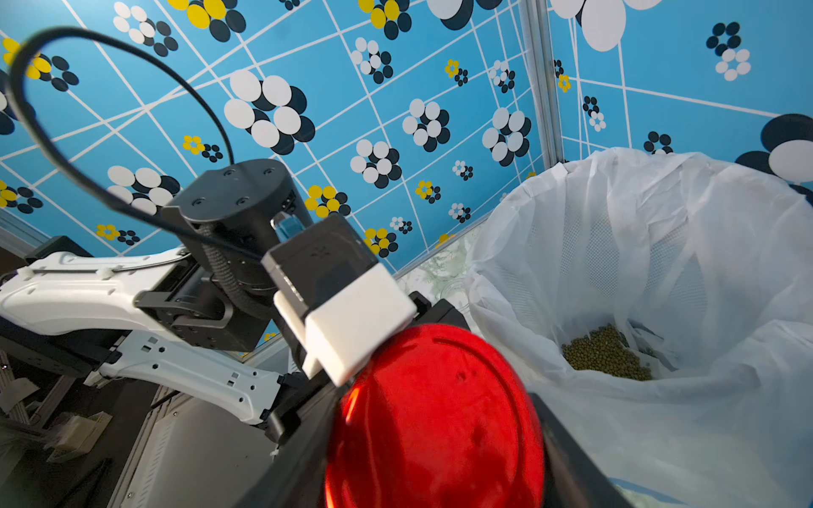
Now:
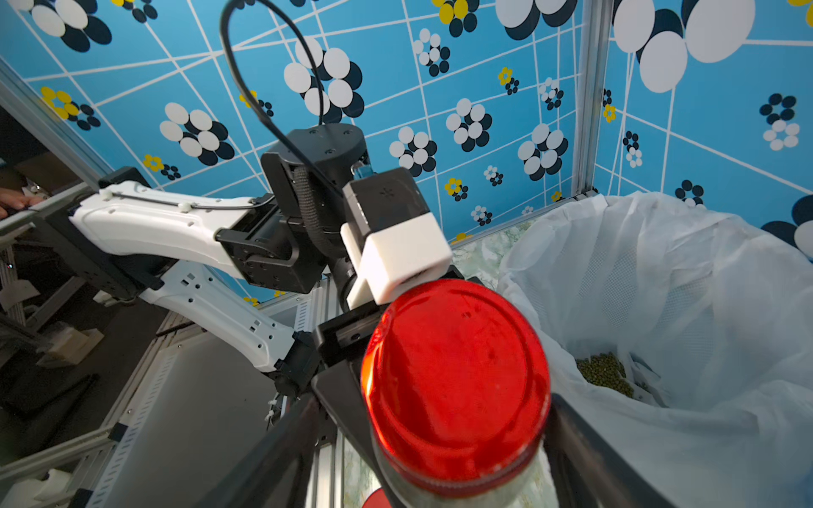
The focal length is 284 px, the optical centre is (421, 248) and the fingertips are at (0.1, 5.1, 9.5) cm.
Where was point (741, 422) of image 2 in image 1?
[739, 378]
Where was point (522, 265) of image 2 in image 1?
[488, 254]
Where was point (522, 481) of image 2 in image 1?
out of view
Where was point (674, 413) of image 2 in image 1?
[664, 384]
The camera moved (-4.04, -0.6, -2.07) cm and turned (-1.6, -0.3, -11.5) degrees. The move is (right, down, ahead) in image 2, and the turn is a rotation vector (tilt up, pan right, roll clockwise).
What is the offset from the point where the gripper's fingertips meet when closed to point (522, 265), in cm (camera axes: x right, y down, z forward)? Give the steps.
Match in image 1: (488, 254)
Lens distortion: small
Without the rotation = (488, 254) rotated by (1.6, 0.3, 11.5) degrees = (488, 260)
Disparity in x = 488 - 522 = -34 px
Pixels from centre = 488 - 421 = 67 px
Depth = (focal length * move right - pixels from centre * move ahead) / disparity = (284 * (-4.04) - 67 * (-2.07)) / (-34) = (-1147.36 - (-138.69)) / (-34) = -1008.67 / (-34) = 29.7 cm
Right of the camera ~ 10.4 cm
Down from the camera ~ 1.7 cm
From the fingertips = (right, down, depth) - fingertips = (10.4, 1.7, 29.7) - (0.1, 5.1, 9.5) = (10.3, -3.4, 20.2) cm
Is that point where the fingertips would close? no
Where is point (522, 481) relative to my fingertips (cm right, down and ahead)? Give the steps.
Match in image 1: out of view, so can't triangulate
Depth by eye ~ 7.7 cm
Right of the camera ~ 2.7 cm
Down from the camera ~ 5.9 cm
From the fingertips = (right, down, depth) - fingertips = (2.7, 5.9, 7.7) - (0.1, 5.1, 9.5) = (2.6, 0.8, -1.8) cm
Is that point where the fingertips would close? maybe
